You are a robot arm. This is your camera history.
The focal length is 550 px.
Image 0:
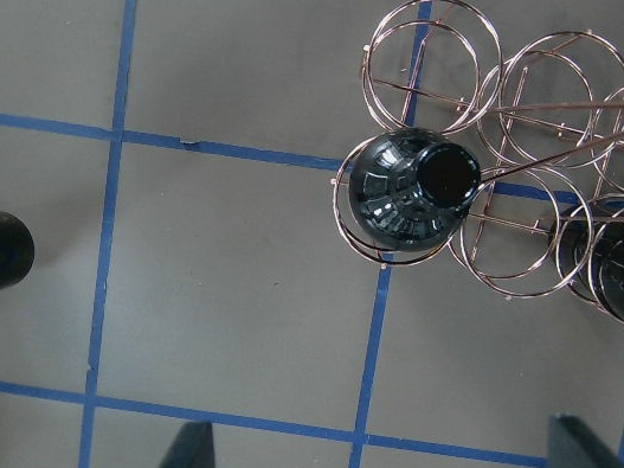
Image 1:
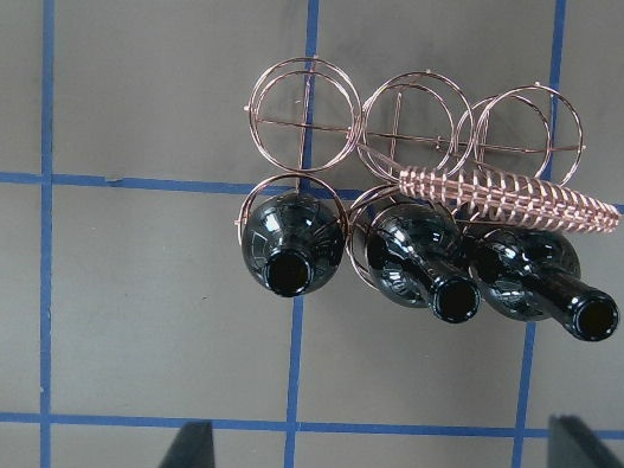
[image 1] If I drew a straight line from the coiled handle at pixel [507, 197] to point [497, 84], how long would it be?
Roughly 0.337 m
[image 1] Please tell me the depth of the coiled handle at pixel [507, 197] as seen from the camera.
Roughly 0.225 m
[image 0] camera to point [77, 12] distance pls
Roughly 0.464 m
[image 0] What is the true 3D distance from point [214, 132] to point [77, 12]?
Roughly 0.151 m
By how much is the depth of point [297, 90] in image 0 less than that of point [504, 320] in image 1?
0.090 m
